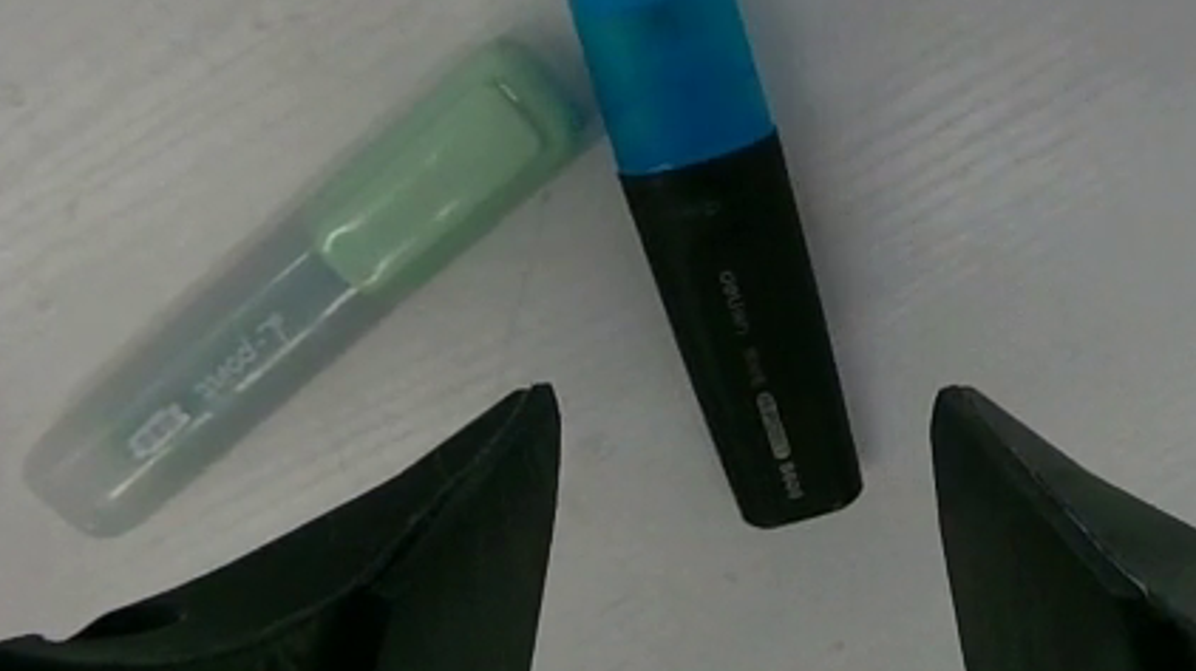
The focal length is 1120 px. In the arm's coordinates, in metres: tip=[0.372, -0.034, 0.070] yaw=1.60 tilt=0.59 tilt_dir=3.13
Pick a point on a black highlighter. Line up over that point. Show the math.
Black highlighter: pixel (738, 329)
Spot straight below the gripper: (738, 270)
Error right in the picture: about 0.000 m
Error up in the picture: about -0.012 m
Picture right, in the arm's axes = (cos(yaw), sin(yaw)) = (cos(1.60), sin(1.60)) = (-0.029, 1.000)
Picture up, in the arm's axes = (-sin(yaw), cos(yaw)) = (-1.000, -0.029)
Move = error right * picture right + error up * picture up = 0.000 * (-0.029, 1.000) + (-0.012) * (-1.000, -0.029) = (0.012, 0.000) m
New position = tip + move = (0.372, -0.034) + (0.012, 0.000) = (0.384, -0.034) m
Distance to move = sqrt(0.012^2 + 0.000^2) = 0.012 m
Lined up to begin with (within 0.02 m)? 0.012 < 0.02, so yes
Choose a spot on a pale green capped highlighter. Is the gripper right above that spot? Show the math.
Pale green capped highlighter: pixel (307, 287)
Spot straight below the gripper: (738, 270)
Error right in the picture: about -0.073 m
Error up in the picture: about -0.003 m
Picture right, in the arm's axes = (cos(yaw), sin(yaw)) = (cos(1.60), sin(1.60)) = (-0.029, 1.000)
Picture up, in the arm's axes = (-sin(yaw), cos(yaw)) = (-1.000, -0.029)
Move = error right * picture right + error up * picture up = -0.073 * (-0.029, 1.000) + (-0.003) * (-1.000, -0.029) = (0.005, -0.073) m
New position = tip + move = (0.372, -0.034) + (0.005, -0.073) = (0.377, -0.107) m
Distance to move = sqrt(0.005^2 + (-0.073)^2) = 0.073 m
Lined up (within 0.02 m)? 0.073 >= 0.02, so no
